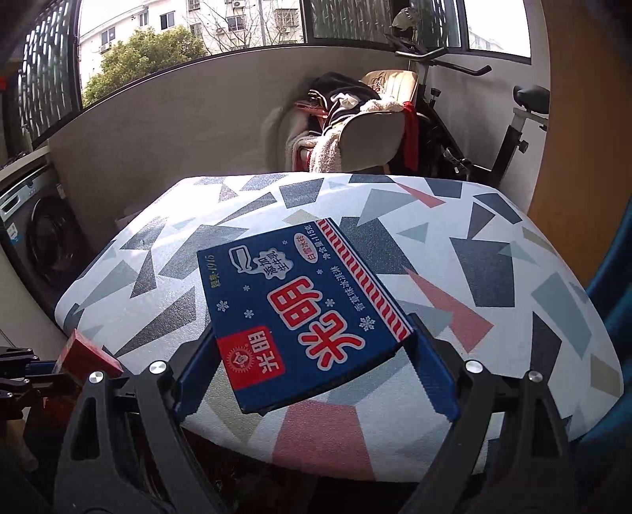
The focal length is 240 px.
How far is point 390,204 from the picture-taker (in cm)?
43.9

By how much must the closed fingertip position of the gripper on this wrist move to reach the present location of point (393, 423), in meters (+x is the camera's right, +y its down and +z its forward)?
(0.062, 0.103, 0.028)

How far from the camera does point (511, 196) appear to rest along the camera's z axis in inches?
36.54

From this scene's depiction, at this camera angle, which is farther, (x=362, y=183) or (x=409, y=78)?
(x=409, y=78)

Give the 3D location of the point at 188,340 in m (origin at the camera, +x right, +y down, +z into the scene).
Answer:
(-0.146, 0.099, 0.238)

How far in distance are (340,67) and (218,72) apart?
68.7cm

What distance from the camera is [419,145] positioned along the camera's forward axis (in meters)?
1.03

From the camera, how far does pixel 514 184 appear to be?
0.88 metres

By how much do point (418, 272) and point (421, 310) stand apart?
0.06 m

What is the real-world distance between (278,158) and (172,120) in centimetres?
63.3

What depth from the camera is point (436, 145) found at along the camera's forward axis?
1.03 metres

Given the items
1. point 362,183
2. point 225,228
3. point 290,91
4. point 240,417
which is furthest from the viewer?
point 290,91

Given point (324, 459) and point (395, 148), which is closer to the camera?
point (324, 459)

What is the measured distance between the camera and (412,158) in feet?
3.26

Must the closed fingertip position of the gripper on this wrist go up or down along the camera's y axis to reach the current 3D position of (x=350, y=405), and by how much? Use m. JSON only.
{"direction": "down", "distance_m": 0.092}

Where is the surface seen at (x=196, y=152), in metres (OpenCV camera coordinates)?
(-0.633, -0.532, 1.092)

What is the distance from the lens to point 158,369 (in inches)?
2.60

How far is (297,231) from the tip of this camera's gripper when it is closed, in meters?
0.05

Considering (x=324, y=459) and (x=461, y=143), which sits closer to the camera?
(x=324, y=459)

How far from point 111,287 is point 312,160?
2.686 feet

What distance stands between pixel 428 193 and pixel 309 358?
484 millimetres

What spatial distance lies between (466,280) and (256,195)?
0.45 meters

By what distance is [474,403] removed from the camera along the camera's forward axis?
5.1cm

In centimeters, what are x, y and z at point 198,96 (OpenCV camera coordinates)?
(-59.0, -78.6, 92.6)

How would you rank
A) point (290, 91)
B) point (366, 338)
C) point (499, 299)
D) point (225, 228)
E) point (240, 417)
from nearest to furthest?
point (366, 338)
point (240, 417)
point (499, 299)
point (225, 228)
point (290, 91)

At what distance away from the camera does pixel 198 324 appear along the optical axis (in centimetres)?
25.7

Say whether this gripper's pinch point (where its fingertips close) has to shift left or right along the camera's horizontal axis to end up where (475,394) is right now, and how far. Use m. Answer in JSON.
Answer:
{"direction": "right", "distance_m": 0.049}
